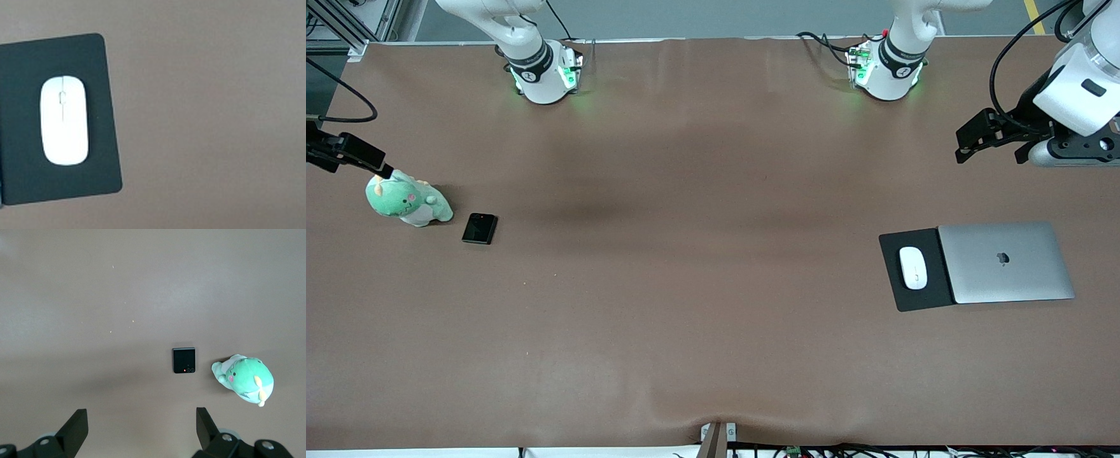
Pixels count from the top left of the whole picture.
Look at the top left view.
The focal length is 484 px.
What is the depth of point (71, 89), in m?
0.61
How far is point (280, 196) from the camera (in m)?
0.65
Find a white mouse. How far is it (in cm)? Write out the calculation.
Location: (65, 119)
Opposite edges: (61, 76), (66, 164)
Apparent size = sqrt((66 - 61)^2 + (164 - 76)^2) = 88 px
True size: about 11.3 cm
Distance = focal length * true size / apparent size = 484 * 11.3 / 88 = 62.2 cm
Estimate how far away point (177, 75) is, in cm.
62.3
